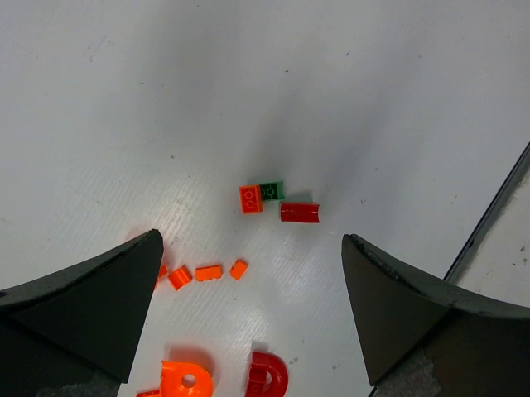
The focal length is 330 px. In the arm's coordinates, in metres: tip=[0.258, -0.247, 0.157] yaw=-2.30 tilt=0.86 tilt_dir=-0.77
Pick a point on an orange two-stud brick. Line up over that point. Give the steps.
Orange two-stud brick: at (251, 199)
Spot straight below the gripper: (251, 215)
Gap right in the picture ≈ -0.001 m
Gap up in the picture ≈ 0.016 m
Picture right, in the arm's axes = (cos(yaw), sin(yaw)) = (cos(-2.30), sin(-2.30)) = (-0.666, -0.746)
Picture up, in the arm's axes = (-sin(yaw), cos(yaw)) = (0.746, -0.666)
Move = gap right * picture right + gap up * picture up = -0.001 * (-0.666, -0.746) + 0.016 * (0.746, -0.666) = (0.013, -0.010) m
Target = tip + move = (0.258, -0.247) + (0.013, -0.010) = (0.271, -0.257) m
Distance to move = sqrt(0.013^2 + (-0.010)^2) = 0.016 m
Lined up to begin with (within 0.02 m)? 0.016 < 0.02, so yes
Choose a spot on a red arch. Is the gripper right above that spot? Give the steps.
Red arch: at (268, 376)
Spot straight below the gripper: (251, 215)
Gap right in the picture ≈ 0.018 m
Gap up in the picture ≈ -0.152 m
Picture right, in the arm's axes = (cos(yaw), sin(yaw)) = (cos(-2.30), sin(-2.30)) = (-0.666, -0.746)
Picture up, in the arm's axes = (-sin(yaw), cos(yaw)) = (0.746, -0.666)
Move = gap right * picture right + gap up * picture up = 0.018 * (-0.666, -0.746) + (-0.152) * (0.746, -0.666) = (-0.125, 0.088) m
Target = tip + move = (0.258, -0.247) + (-0.125, 0.088) = (0.133, -0.159) m
Distance to move = sqrt((-0.125)^2 + 0.088^2) = 0.153 m
Lined up (within 0.02 m)? 0.153 >= 0.02, so no
